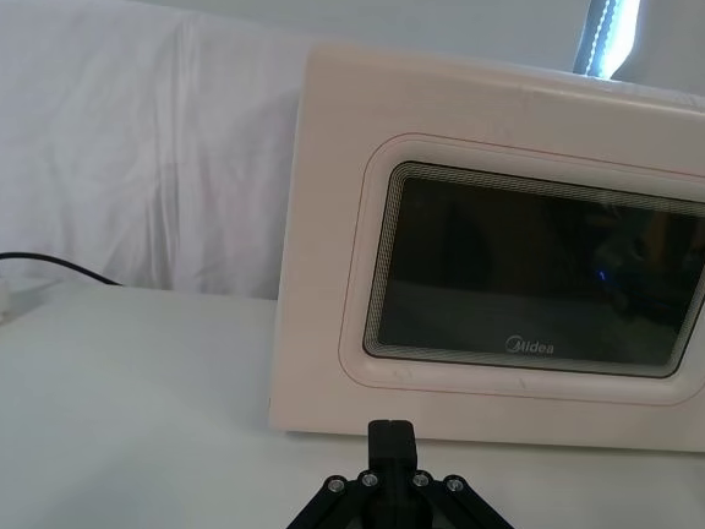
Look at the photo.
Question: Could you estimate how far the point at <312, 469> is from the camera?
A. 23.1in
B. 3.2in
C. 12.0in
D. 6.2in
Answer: C

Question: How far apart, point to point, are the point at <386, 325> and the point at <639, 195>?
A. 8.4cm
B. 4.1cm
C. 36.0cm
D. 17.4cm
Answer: D

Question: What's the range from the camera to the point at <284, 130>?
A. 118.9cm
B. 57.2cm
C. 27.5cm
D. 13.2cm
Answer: B

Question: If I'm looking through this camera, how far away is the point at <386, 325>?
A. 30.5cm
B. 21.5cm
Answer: A

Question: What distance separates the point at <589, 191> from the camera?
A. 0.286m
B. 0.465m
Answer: A

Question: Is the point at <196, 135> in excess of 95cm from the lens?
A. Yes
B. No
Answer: B

